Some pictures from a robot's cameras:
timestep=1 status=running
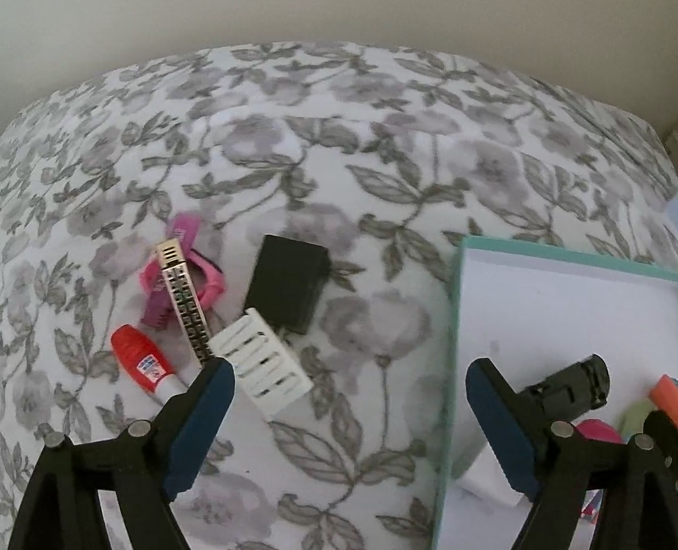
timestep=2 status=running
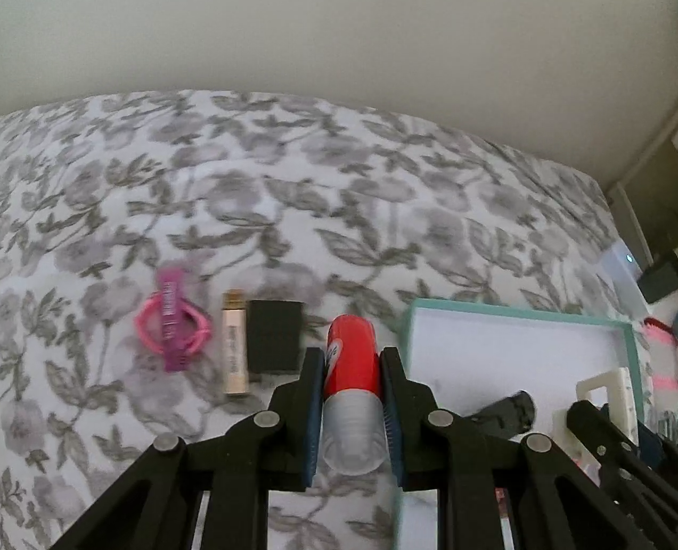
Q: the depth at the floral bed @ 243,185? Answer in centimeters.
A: Around 30.4 cm.
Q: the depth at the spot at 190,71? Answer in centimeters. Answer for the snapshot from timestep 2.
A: The spot at 190,71 sits about 39.0 cm away.
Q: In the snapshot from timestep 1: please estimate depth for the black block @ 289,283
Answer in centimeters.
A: 18.5 cm from the camera.
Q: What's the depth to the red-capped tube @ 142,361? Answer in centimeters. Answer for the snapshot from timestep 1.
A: The camera is 17.4 cm from the red-capped tube @ 142,361.
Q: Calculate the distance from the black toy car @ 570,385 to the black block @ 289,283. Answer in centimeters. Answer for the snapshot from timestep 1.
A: 18.0 cm or so.
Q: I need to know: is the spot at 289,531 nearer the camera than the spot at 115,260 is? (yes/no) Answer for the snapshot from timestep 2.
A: yes
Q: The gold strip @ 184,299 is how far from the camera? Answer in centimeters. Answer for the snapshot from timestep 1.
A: That's 17.4 cm.
